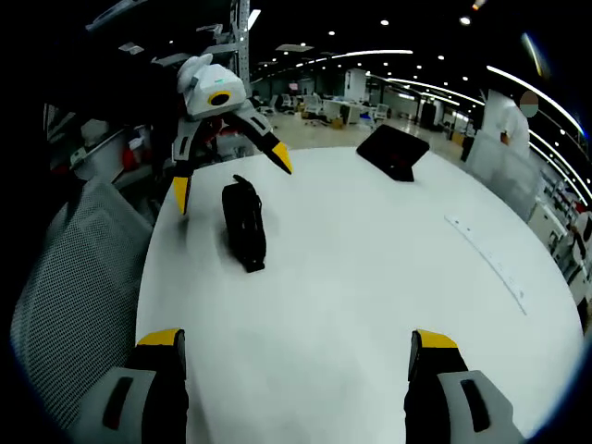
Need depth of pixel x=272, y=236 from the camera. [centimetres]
28.1
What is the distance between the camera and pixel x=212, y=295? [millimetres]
205
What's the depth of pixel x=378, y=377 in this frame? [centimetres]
13.9
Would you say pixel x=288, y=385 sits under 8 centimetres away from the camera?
no
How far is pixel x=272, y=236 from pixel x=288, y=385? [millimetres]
197
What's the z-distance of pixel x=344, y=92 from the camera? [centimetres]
481.6
